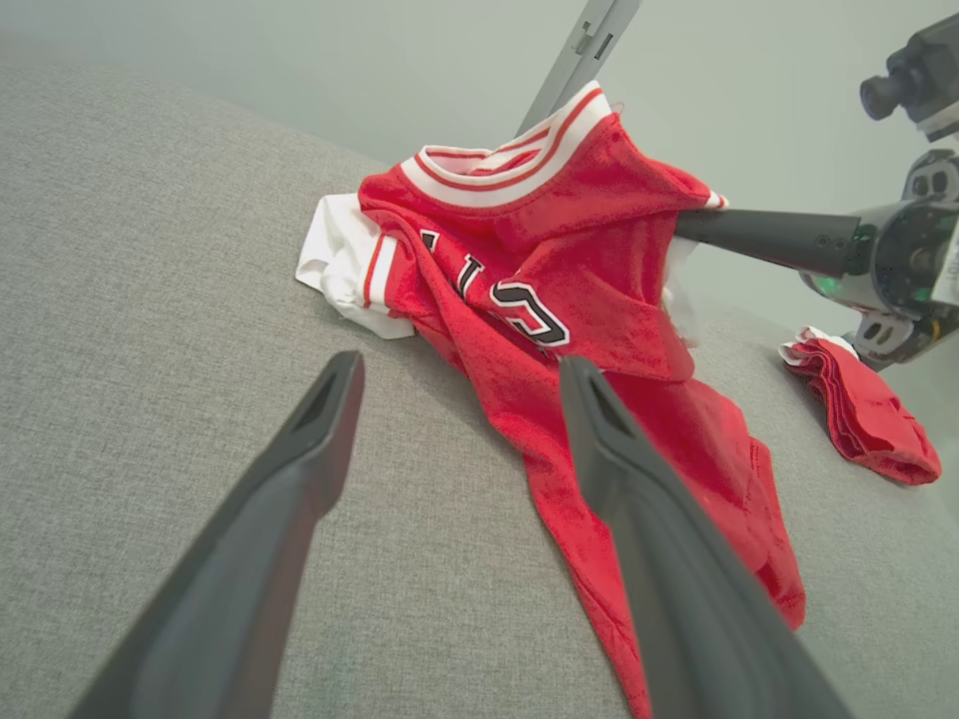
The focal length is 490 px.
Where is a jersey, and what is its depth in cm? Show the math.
Position in the image: (493, 248)
Endpoints: (441, 147), (803, 618)
Apparent size = sqrt((803 - 441)^2 + (618 - 147)^2) = 594 px
Actual size: about 34.6 cm
Distance = focal length * actual size / apparent size = 490 * 34.6 / 594 = 28.5 cm
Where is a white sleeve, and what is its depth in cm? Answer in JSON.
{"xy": [343, 236], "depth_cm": 29.2}
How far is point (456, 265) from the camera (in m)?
0.262
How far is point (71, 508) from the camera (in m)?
0.175
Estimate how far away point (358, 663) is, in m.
0.186
